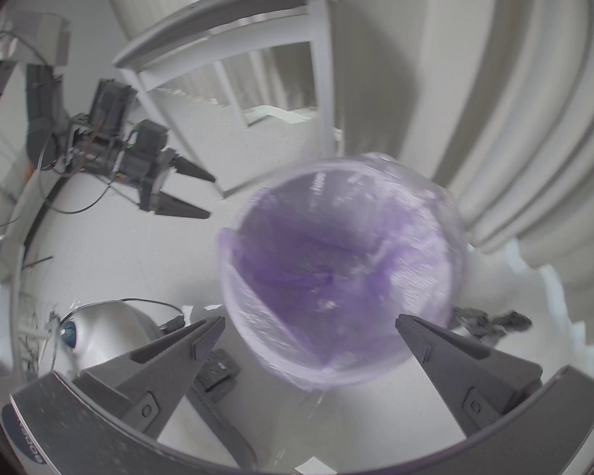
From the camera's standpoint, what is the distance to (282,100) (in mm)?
633

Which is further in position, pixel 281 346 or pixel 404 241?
pixel 404 241

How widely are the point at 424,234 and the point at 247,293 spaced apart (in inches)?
7.17

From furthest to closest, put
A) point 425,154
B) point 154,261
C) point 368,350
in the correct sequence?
1. point 154,261
2. point 425,154
3. point 368,350

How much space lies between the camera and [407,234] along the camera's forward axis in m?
0.19

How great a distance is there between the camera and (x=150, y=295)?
45.0 cm

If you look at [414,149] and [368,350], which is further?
[414,149]

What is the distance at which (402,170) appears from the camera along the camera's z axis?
190 mm

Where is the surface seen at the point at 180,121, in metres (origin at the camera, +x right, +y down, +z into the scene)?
(-0.703, -0.672, 0.888)

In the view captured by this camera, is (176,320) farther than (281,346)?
Yes

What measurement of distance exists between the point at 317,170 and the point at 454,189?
1.295 ft

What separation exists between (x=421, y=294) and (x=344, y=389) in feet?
0.93

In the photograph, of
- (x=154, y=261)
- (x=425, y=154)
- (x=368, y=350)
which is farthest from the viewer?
(x=154, y=261)

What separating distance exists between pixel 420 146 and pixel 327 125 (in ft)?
0.70

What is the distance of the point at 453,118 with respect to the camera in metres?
0.21

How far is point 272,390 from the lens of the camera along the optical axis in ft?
1.03

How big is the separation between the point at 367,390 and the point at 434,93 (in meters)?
0.57

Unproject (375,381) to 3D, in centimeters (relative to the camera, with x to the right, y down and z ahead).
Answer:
(14.8, 28.4, 29.2)

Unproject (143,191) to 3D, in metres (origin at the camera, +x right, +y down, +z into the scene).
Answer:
(-0.187, -0.052, 0.184)

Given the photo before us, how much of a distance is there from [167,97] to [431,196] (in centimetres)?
208.2

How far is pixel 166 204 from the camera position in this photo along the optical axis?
0.646 ft

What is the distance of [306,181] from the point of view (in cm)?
24.2

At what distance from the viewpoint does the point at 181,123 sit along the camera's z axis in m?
0.88
